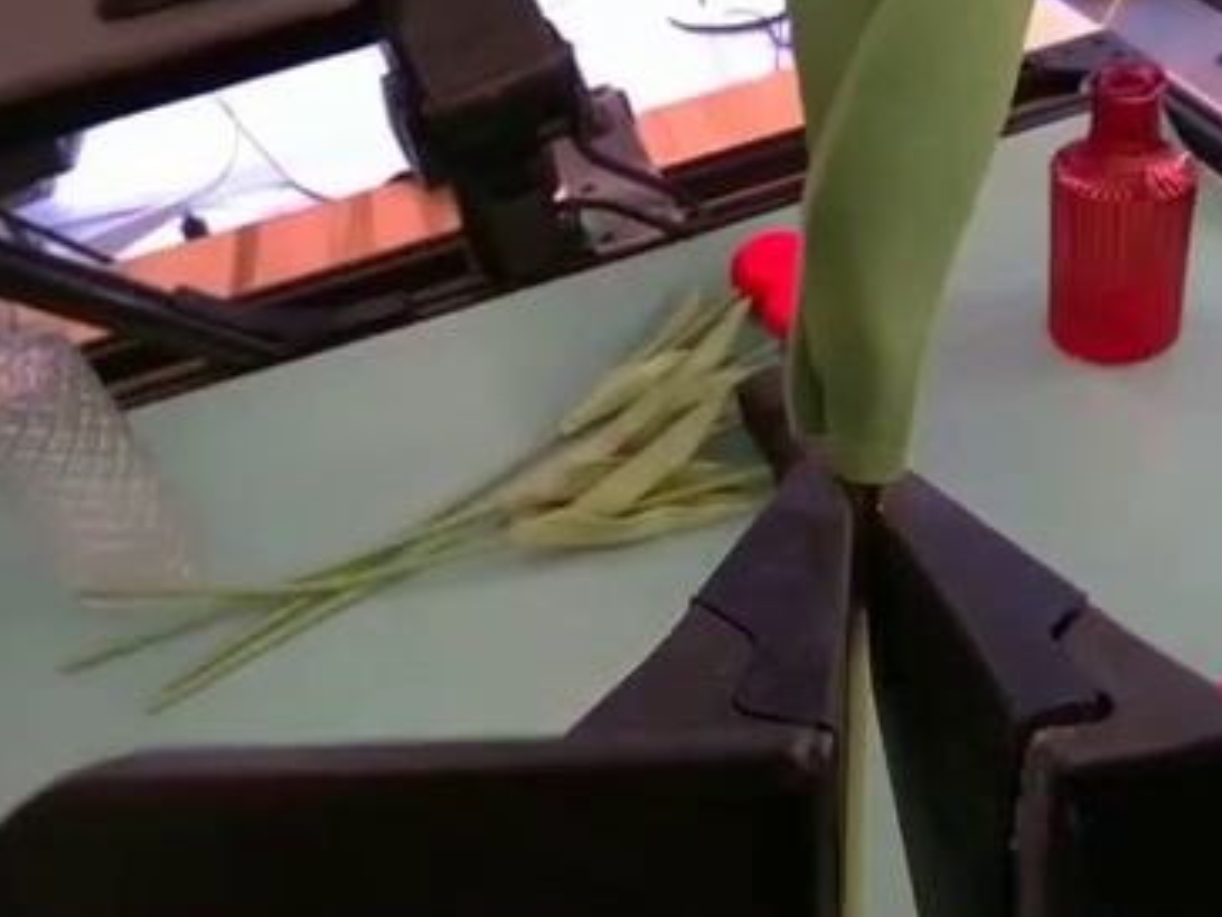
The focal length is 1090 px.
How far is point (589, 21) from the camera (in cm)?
298.2
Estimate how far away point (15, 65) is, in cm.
78.9
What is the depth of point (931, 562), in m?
0.08
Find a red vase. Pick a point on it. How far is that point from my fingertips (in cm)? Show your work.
Where the fingertips would meet: at (878, 513), depth: about 10.9 cm
Red vase: at (1122, 220), depth: about 44.0 cm
Forward = object depth - fingertip depth = 44.0 - 10.9 = 33.1 cm
Right of the fingertips: about 13.1 cm
Down from the fingertips: about -6.2 cm
Total distance = sqrt(forward^2 + right^2 + down^2) = sqrt(33.1^2 + 13.1^2 + (-6.2)^2) = 36.1 cm
